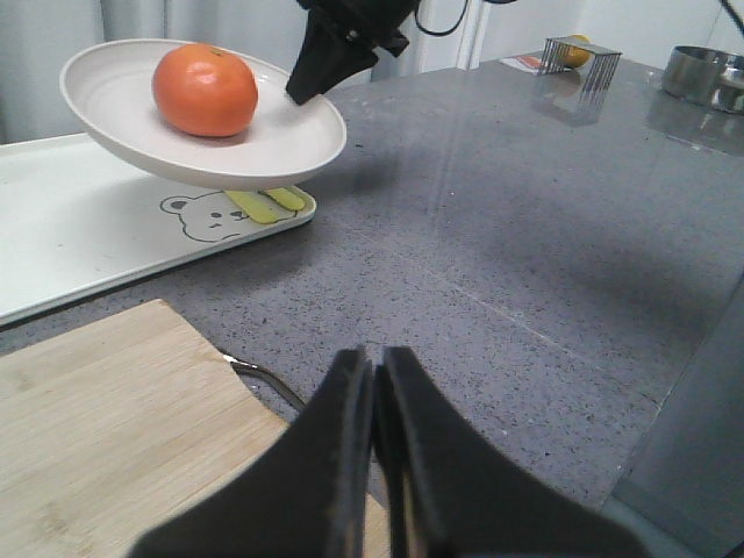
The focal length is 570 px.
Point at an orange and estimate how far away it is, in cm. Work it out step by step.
Location: (205, 92)
Edges: (190, 133), (218, 49)
Apparent size = sqrt((218 - 190)^2 + (133 - 49)^2) = 89 px
Actual size: about 6.2 cm
Distance = focal length * actual size / apparent size = 570 * 6.2 / 89 = 39.7 cm
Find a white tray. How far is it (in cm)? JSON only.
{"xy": [91, 223], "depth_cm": 49.0}
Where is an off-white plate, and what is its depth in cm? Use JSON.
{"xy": [291, 140], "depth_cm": 46.4}
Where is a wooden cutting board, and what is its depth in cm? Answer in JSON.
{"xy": [128, 419], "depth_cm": 31.2}
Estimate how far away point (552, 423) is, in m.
0.372
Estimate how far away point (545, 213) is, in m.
0.645
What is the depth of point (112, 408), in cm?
31.6
